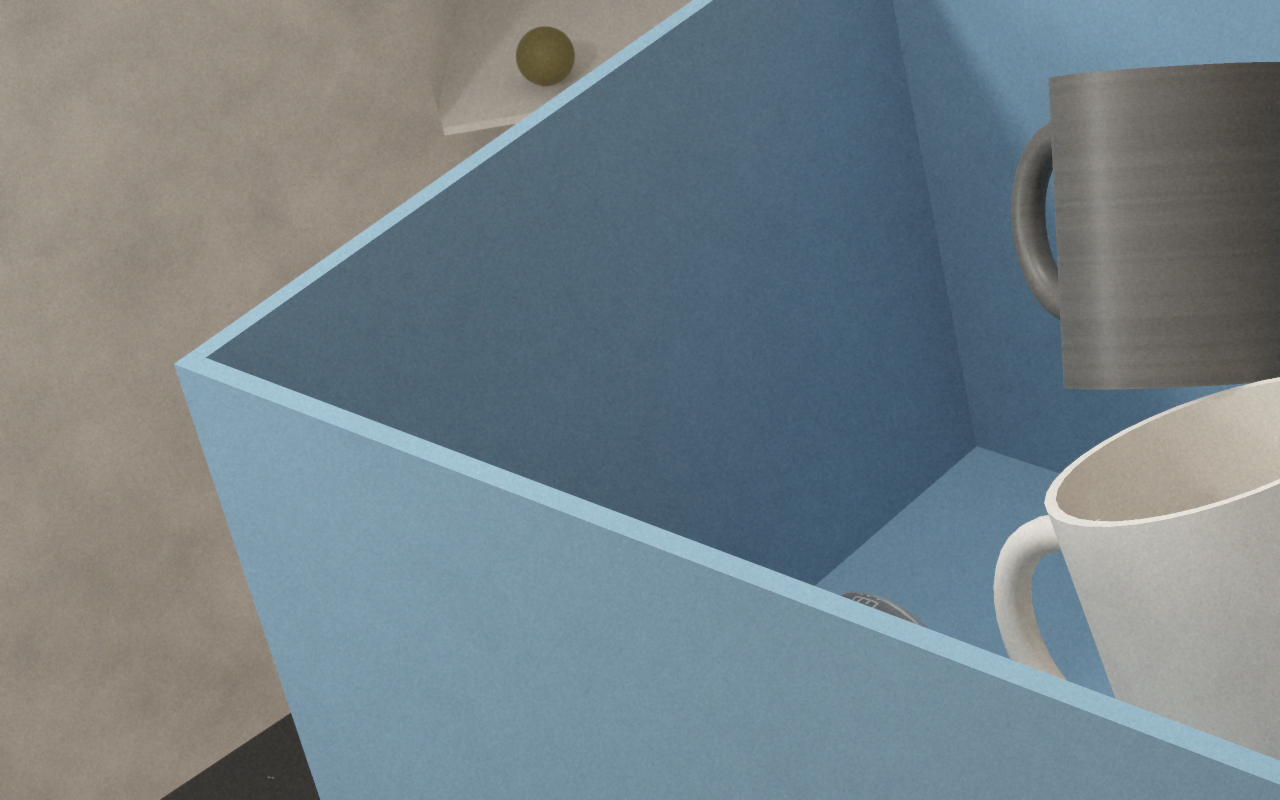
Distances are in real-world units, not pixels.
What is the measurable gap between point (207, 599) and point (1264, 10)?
0.71 m

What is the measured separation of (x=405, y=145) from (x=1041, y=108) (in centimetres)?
52.4

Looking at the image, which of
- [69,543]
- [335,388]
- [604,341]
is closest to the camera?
[335,388]

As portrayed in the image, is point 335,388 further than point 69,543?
No

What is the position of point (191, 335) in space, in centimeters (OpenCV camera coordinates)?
(-19.6, -2.8, 152.9)

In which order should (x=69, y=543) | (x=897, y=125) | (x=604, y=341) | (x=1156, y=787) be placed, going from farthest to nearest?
1. (x=69, y=543)
2. (x=897, y=125)
3. (x=604, y=341)
4. (x=1156, y=787)

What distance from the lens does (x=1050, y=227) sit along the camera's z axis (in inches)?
44.50

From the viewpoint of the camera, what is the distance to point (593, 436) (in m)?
1.07

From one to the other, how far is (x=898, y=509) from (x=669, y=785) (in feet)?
1.06

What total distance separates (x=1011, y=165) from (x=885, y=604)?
6.18 inches

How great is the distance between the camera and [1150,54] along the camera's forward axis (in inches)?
41.60

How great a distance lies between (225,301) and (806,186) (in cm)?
48.2

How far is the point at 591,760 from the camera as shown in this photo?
90.8 centimetres

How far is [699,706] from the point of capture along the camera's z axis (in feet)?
2.81

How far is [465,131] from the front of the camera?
8.249 feet

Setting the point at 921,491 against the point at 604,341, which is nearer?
the point at 604,341

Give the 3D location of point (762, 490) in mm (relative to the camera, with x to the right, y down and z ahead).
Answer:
(40, 29, 1138)

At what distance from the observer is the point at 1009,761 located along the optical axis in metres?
0.78

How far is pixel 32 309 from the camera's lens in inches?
57.94

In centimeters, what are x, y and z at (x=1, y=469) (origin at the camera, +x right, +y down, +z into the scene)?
(-27.2, 3.0, 148.7)

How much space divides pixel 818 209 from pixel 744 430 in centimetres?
7.5

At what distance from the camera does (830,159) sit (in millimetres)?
1121
